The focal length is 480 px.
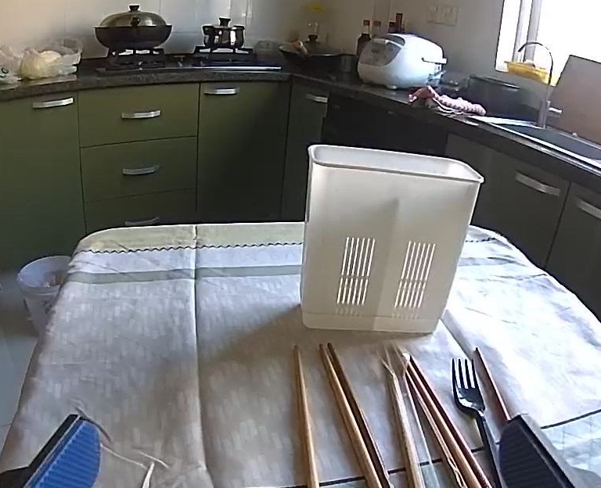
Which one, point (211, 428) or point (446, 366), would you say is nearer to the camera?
point (211, 428)

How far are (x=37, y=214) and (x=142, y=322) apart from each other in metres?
1.503

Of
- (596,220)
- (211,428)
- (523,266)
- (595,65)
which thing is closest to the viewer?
(211,428)

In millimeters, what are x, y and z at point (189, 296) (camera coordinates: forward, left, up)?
(473, 111, -52)

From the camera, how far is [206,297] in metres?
0.473

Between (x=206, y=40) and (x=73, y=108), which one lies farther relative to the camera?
(x=206, y=40)

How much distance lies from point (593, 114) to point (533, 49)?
1.507 feet

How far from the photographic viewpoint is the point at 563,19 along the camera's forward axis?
150.5 centimetres

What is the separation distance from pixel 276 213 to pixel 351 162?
1.790 metres

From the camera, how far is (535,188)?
1.042m

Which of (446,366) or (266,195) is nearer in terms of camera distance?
(446,366)

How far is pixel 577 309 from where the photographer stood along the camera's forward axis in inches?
20.37

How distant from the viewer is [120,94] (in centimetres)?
162.2

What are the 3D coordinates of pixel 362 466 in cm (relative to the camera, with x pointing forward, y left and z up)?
(29.7, -4.2, -14.8)

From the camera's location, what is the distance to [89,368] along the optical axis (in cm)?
35.9

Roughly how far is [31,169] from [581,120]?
191.5 cm

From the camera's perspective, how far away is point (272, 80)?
1.896 metres

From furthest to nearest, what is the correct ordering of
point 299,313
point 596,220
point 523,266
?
point 596,220 → point 523,266 → point 299,313

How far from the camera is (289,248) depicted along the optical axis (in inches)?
23.16

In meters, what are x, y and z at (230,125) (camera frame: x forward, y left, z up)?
(1.900, 0.281, 0.482)

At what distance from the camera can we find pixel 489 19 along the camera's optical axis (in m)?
1.672

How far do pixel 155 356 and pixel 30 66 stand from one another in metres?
1.698

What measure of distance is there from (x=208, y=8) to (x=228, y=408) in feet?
7.414
